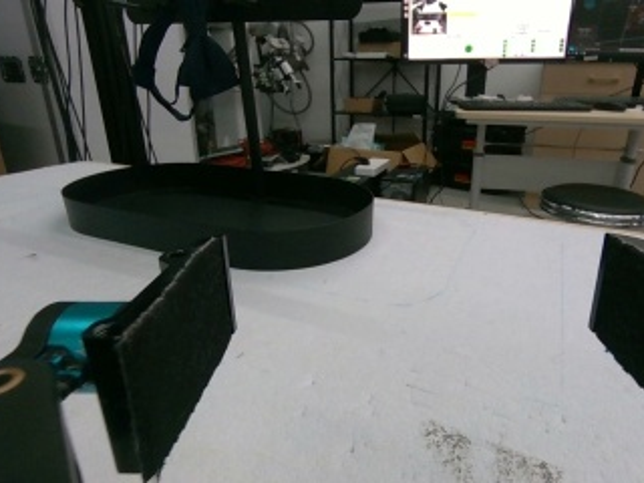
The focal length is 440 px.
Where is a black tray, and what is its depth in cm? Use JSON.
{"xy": [242, 236], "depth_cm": 29.8}
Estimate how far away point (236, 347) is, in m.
0.22
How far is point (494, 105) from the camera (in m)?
1.42
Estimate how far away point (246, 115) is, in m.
0.42
